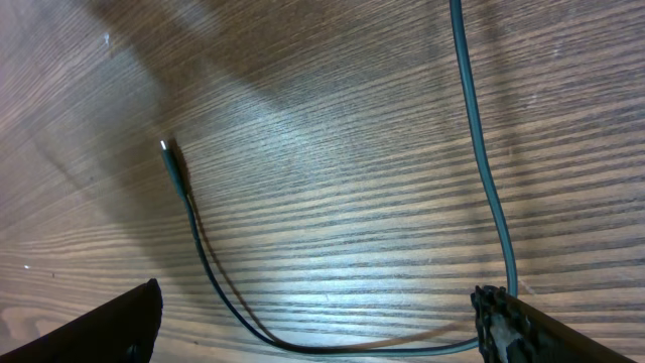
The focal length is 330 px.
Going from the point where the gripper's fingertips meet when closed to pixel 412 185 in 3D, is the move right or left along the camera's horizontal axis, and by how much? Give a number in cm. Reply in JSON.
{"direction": "right", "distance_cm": 4.5}

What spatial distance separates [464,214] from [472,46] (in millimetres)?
72

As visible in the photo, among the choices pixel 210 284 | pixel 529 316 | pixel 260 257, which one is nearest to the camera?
pixel 529 316

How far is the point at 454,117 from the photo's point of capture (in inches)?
5.51

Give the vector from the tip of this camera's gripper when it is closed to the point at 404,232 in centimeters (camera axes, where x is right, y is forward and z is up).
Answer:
(4.3, 7.0, 0.9)

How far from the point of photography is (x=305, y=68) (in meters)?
0.17

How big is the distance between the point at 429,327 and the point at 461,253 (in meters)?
0.05

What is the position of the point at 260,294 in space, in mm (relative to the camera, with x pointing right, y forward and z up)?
(-41, 226, -79)

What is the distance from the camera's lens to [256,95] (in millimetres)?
183

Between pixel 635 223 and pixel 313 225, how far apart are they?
139mm

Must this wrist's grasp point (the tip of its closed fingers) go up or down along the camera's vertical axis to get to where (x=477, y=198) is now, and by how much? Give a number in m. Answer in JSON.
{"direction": "up", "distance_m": 0.027}

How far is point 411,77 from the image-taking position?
143 mm

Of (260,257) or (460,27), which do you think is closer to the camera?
(460,27)

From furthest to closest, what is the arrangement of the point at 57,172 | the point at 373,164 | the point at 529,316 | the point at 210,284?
the point at 57,172 → the point at 210,284 → the point at 373,164 → the point at 529,316

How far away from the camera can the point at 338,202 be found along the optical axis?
0.582 ft

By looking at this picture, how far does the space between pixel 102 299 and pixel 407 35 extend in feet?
1.26

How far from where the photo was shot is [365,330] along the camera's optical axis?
19.2 cm

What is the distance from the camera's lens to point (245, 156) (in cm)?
19.9

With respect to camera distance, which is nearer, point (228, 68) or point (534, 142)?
point (534, 142)

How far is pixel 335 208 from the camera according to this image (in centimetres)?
18.0

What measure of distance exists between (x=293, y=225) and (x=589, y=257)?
14.0 centimetres

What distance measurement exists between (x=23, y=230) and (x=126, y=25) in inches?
12.89

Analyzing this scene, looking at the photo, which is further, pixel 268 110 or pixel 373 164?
pixel 268 110

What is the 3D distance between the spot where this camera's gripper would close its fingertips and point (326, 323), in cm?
12.3

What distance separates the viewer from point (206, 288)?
0.829 ft

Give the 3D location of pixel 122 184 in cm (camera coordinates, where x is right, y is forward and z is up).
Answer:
(-16.2, 26.7, -0.3)

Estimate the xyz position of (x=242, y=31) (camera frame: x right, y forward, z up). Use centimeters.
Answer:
(-4.2, 17.7, 8.1)
